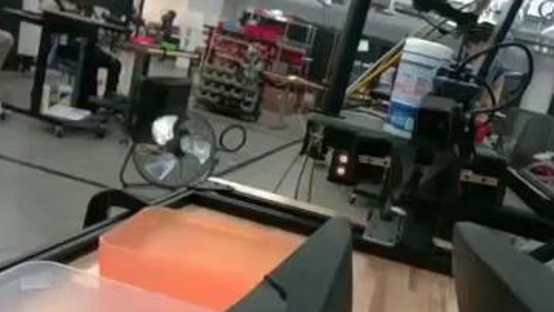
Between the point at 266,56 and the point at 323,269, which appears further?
the point at 266,56

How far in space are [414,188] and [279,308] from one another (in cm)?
64.7

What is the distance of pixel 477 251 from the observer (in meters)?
0.085

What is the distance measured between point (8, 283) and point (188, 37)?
477.7cm

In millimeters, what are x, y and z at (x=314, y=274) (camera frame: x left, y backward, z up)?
(-6, -79, -19)

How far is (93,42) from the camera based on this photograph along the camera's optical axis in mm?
3912

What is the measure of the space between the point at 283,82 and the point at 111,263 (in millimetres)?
4447

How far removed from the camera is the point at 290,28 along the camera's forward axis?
494.0 cm

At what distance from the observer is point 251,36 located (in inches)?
194.66

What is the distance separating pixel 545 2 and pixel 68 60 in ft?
13.129

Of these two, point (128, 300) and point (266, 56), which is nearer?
point (128, 300)

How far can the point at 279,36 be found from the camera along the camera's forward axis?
16.201ft

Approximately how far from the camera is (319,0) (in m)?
4.808

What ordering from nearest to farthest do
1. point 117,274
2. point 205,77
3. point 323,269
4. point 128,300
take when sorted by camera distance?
point 323,269, point 128,300, point 117,274, point 205,77

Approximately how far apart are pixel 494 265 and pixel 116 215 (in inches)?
21.74

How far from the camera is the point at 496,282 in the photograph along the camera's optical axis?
0.249 feet

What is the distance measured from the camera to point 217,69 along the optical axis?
4752 millimetres

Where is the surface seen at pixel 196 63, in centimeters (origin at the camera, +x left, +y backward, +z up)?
(71.1, -474.8, 84.5)

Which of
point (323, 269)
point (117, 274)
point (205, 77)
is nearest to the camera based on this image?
point (323, 269)

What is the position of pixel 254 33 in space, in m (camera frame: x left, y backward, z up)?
(0.195, -4.961, 1.200)

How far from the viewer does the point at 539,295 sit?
66mm

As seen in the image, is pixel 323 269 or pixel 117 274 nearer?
pixel 323 269

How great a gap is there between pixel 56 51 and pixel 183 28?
4.469ft
